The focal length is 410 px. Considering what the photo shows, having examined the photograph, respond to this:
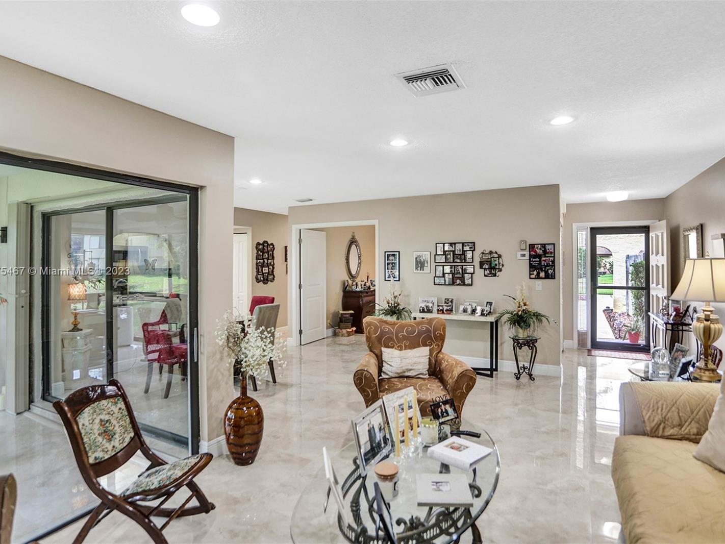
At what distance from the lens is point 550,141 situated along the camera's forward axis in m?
3.38

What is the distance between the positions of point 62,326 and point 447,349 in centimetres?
464

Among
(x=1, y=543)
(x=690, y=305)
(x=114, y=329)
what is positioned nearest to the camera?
(x=1, y=543)

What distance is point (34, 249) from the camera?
236 centimetres

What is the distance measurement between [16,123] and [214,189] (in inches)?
48.3

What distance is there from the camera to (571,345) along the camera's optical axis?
694 centimetres

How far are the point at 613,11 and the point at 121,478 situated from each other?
3770 millimetres

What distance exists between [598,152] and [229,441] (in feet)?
12.9

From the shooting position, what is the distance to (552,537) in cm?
215

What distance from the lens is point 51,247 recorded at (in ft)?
8.01

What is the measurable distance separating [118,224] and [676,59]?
3369 mm

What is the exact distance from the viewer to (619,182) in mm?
5016

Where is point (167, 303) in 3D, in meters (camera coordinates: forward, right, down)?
(3.10, -1.44, 0.23)

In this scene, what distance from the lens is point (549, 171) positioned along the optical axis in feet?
14.8

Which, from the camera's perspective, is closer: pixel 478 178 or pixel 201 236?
pixel 201 236

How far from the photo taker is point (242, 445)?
2979 millimetres

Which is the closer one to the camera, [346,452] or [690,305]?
[346,452]

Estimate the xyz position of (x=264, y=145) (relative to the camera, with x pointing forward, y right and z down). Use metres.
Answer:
(3.59, -0.84, -1.09)

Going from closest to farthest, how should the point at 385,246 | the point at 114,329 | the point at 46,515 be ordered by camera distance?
the point at 46,515 < the point at 114,329 < the point at 385,246

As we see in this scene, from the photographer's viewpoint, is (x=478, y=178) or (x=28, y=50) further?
(x=478, y=178)

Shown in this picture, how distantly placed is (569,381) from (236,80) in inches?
193

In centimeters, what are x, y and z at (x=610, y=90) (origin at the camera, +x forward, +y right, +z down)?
(239, 146, -107)

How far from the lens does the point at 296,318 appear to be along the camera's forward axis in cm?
737
